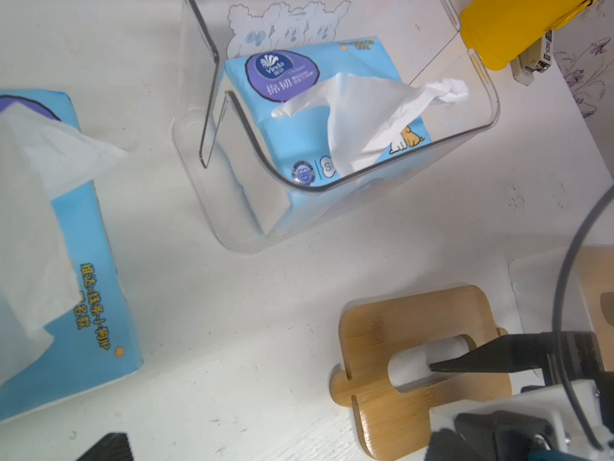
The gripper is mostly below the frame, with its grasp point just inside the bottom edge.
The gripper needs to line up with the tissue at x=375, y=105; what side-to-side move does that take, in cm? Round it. 6cm to the right
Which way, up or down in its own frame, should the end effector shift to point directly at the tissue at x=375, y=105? up
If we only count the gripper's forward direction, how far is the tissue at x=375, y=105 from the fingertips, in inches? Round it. 6in
